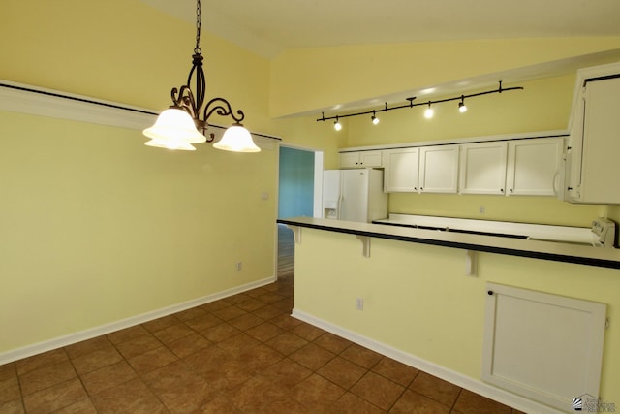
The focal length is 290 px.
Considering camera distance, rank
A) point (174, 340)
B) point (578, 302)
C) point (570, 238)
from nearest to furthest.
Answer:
point (578, 302), point (174, 340), point (570, 238)

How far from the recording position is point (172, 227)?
3.32 meters

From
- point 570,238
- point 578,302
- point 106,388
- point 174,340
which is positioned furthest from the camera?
point 570,238

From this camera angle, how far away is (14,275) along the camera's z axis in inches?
93.6

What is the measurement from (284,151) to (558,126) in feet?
22.8

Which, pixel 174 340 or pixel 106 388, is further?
pixel 174 340

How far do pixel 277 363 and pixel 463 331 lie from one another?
149 cm

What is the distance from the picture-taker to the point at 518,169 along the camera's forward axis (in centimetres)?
396

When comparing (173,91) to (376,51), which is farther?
(376,51)

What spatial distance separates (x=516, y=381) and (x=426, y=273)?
34.0 inches

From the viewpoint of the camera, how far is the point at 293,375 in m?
2.25

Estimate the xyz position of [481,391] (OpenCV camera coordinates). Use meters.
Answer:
(1.23, 1.32, 2.05)

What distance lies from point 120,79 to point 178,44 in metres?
0.80

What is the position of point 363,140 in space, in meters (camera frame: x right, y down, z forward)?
(1.09, -1.36, 5.82)

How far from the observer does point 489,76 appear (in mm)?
2365

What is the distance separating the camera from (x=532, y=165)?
3.86 meters

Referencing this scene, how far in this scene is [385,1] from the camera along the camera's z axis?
214 cm

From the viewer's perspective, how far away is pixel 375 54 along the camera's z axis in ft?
9.75

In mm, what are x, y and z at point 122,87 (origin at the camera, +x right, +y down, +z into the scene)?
(-1881, -1196, 2877)

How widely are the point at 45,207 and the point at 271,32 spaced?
298 centimetres

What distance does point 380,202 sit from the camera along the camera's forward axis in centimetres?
525

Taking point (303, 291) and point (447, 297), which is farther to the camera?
point (303, 291)

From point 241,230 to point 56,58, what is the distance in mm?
2549
